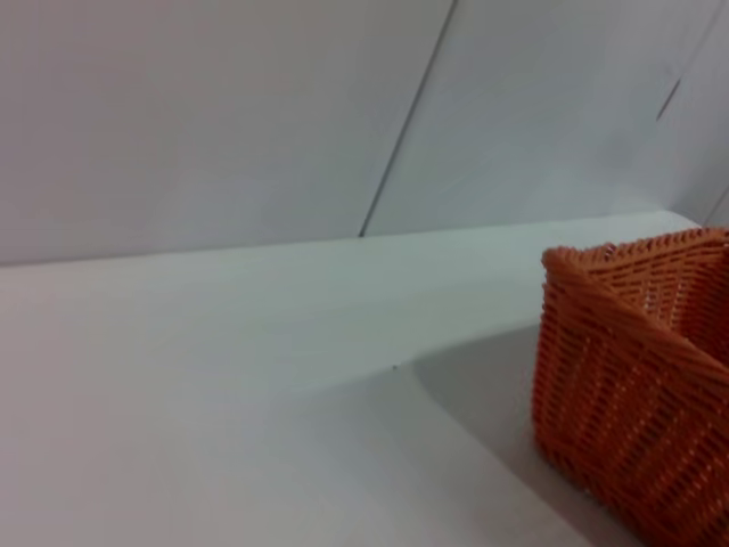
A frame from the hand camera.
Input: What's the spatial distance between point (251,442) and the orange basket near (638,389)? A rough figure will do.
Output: Somewhere around 169 mm.
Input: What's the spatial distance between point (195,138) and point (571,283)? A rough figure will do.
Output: Somewhere around 210 mm.
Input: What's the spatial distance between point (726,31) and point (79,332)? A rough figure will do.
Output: Somewhere around 664 mm.
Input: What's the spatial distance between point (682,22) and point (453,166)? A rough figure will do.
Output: Somewhere around 270 mm.
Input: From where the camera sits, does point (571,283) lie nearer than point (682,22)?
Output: Yes
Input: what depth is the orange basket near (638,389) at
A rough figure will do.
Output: Maybe 302 mm.
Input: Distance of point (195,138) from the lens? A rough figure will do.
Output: That's 378 mm.
